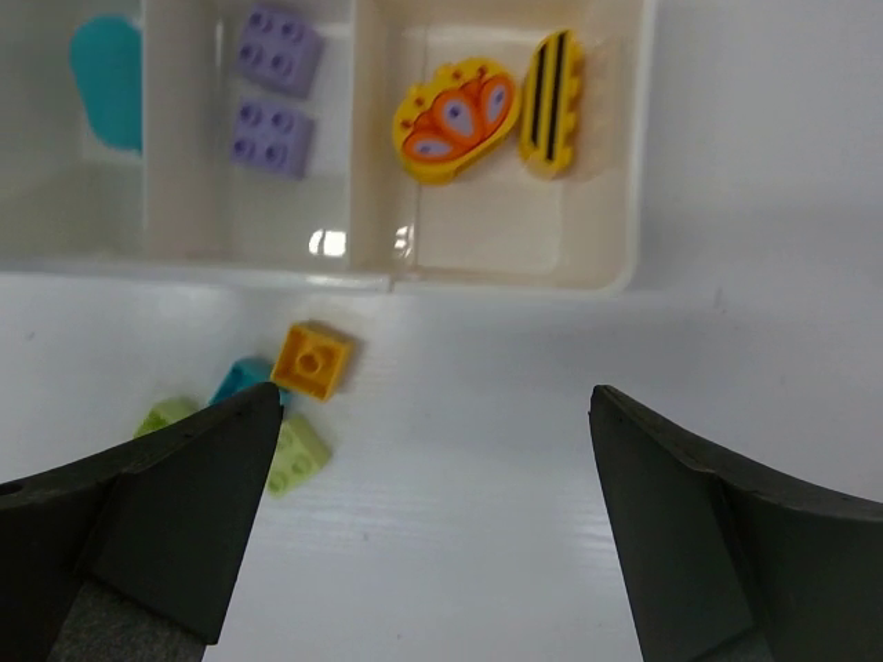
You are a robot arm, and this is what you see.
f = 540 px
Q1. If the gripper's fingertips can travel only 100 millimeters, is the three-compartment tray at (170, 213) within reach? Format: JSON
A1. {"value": false}

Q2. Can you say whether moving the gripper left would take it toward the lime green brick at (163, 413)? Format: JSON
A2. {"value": true}

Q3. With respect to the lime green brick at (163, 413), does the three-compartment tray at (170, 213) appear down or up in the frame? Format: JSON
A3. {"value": "up"}

